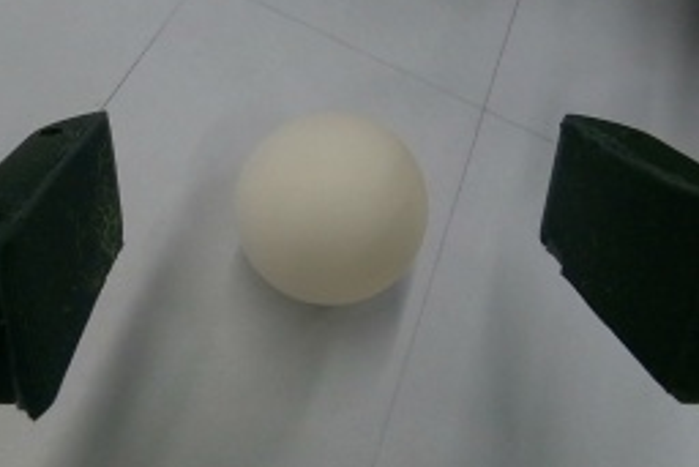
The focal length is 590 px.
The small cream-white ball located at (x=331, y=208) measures 38 millimetres across.
